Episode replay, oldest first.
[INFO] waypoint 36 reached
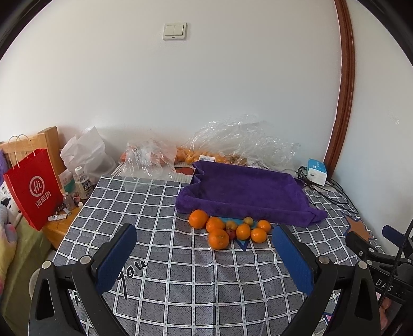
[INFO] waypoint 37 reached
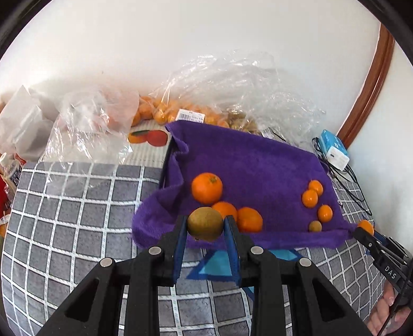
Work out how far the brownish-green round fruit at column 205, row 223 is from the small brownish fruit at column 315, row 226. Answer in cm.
21.5 centimetres.
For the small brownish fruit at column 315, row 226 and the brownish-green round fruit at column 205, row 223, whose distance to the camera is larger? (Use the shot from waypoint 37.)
The small brownish fruit.
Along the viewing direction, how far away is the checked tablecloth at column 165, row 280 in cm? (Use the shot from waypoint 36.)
21.5 centimetres.
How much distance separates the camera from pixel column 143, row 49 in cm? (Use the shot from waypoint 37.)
28.4 centimetres.
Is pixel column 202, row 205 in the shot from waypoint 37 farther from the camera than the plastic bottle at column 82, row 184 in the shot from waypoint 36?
No.
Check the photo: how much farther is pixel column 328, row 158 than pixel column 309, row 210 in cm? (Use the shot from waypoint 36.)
30.5 centimetres.
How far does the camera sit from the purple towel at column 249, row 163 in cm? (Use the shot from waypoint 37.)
29.6 centimetres.
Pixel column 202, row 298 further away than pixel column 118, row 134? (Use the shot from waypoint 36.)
No.
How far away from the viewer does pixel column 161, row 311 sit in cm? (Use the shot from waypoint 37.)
11.4 centimetres.
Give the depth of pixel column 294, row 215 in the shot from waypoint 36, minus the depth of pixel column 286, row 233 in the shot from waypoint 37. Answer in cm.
17.4 centimetres.
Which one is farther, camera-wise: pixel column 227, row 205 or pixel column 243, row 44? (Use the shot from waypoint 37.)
Pixel column 243, row 44.
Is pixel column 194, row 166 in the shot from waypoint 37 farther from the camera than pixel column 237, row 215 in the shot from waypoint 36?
No.
